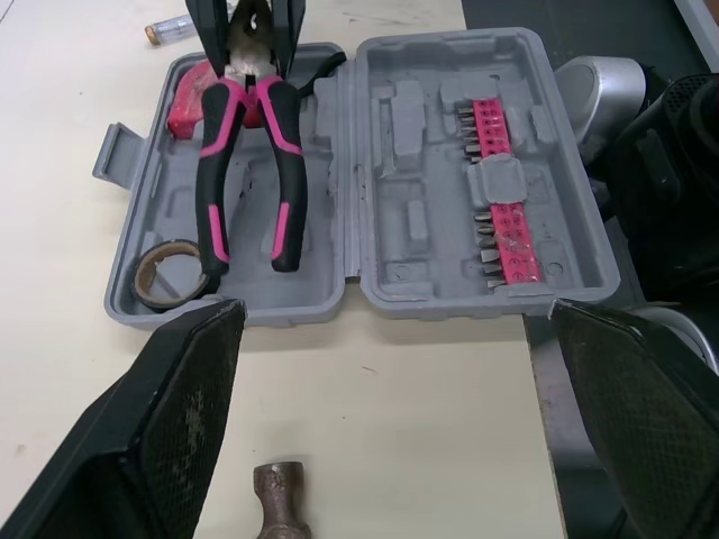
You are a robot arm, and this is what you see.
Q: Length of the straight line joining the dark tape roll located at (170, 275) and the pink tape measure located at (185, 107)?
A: 11.4 cm.
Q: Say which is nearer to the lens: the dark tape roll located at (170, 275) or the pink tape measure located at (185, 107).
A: The dark tape roll.
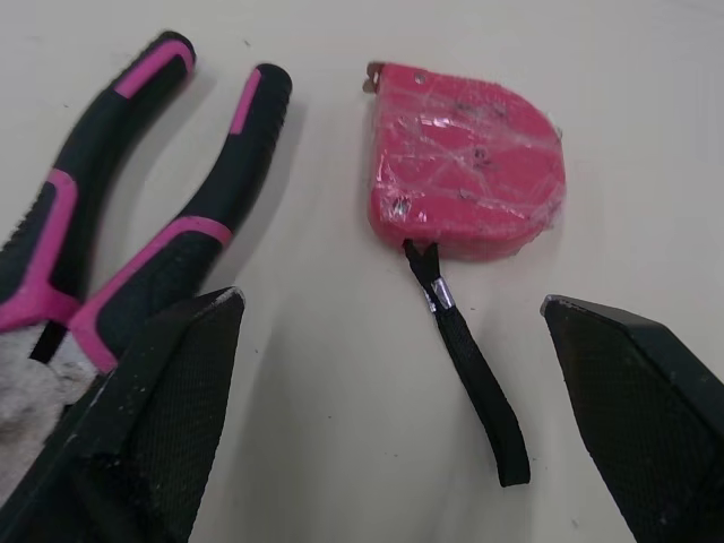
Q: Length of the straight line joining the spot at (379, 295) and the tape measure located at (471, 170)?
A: 4.5 cm.
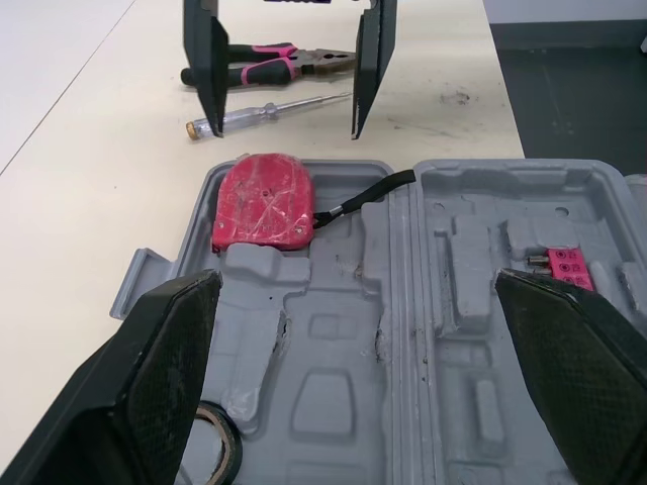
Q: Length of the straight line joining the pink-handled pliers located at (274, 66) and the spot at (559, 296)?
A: 31.3 cm.
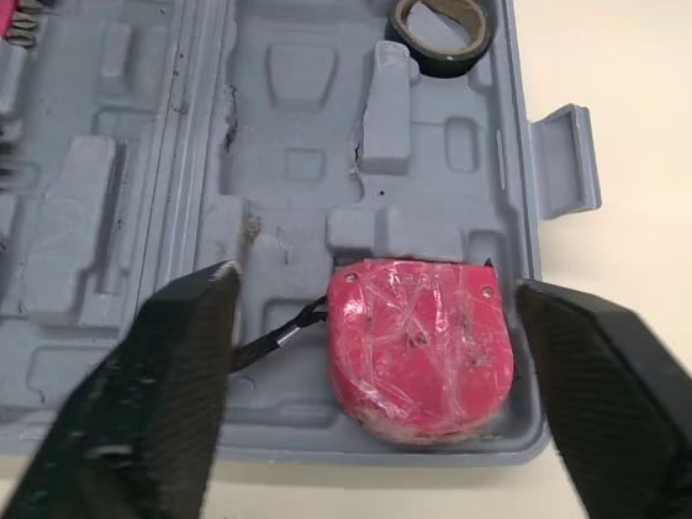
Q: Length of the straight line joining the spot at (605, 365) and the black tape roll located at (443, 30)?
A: 17.5 cm.
